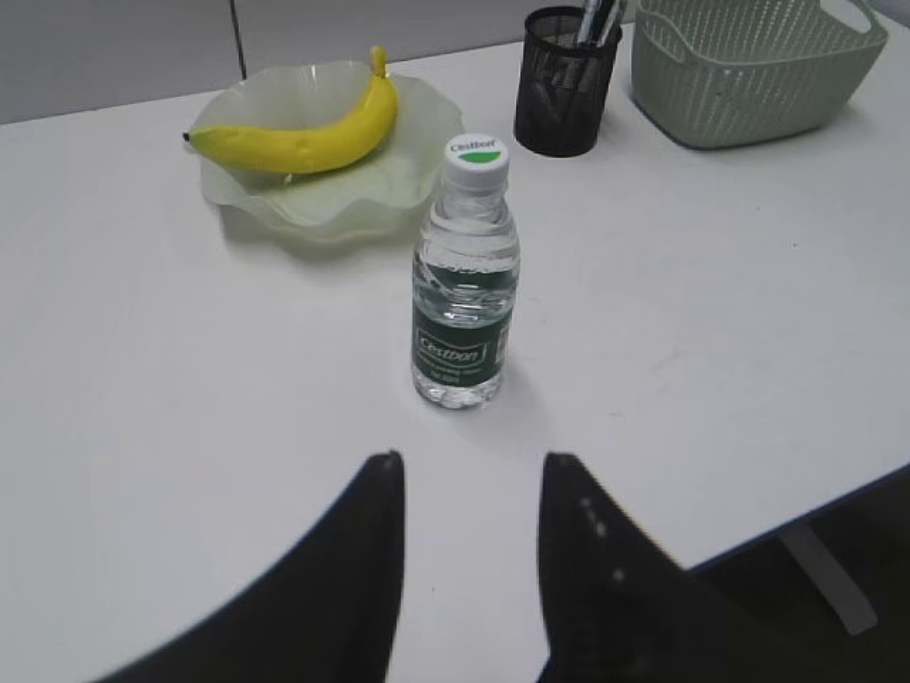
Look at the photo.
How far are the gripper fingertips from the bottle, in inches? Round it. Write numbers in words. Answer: Nine inches
